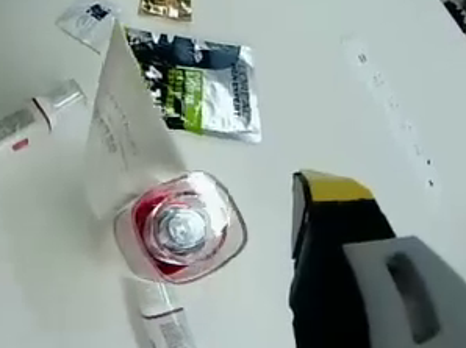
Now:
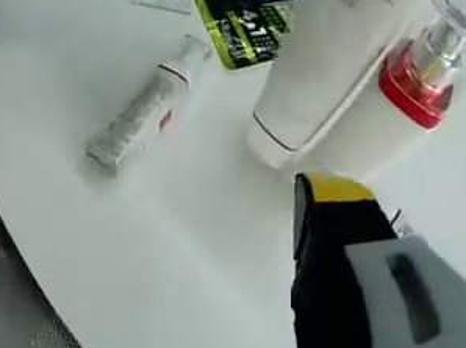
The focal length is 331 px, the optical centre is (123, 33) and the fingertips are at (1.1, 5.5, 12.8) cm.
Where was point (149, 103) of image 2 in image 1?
[8, 128]
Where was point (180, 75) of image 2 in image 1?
[44, 113]
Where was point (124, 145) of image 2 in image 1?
out of view
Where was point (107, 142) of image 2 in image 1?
out of view
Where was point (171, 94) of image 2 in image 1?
[29, 126]
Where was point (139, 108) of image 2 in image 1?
[0, 129]
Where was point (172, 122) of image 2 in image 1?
[26, 148]
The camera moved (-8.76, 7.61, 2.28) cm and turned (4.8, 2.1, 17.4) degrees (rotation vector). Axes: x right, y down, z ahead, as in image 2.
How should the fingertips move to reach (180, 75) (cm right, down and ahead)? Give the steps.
In image 1: (44, 113)
Lens distortion: small
Corrected for the turn = (44, 113) rotated by (-4.8, -2.1, -17.4) degrees = (62, 166)
Shift in x = 62 - 180 = -118 px
Pixels from centre = 62 - 123 = -61 px
Depth = (focal length * move right - pixels from centre * move ahead) / shift = (331 * (-8.76) - (-61) * 2.28) / (-118) = (-2899.56 - (-139.08)) / (-118) = -2760.48 / (-118) = 23.4 cm
Right of the camera = (x - centre x) * depth / focal length = (180 - 123) * 23.4 / 331 = 4.0 cm
Down from the camera = (y - centre y) * depth / focal length = (75 - 33) * 23.4 / 331 = 3.0 cm
From the fingertips = (right, down, depth) - fingertips = (4.0, 3.0, 23.4) - (1.1, 5.5, 12.8) = (2.9, -2.5, 10.6) cm
Is that point where the fingertips would close? no
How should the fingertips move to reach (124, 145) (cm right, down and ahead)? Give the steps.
In image 1: out of view, so can't triangulate
Depth ≈ 19.2 cm
Right of the camera ≈ 0.1 cm
Down from the camera ≈ 6.8 cm
From the fingertips = (right, down, depth) - fingertips = (0.1, 6.8, 19.2) - (1.1, 5.5, 12.8) = (-1.0, 1.3, 6.4) cm
Is that point where the fingertips would close? no
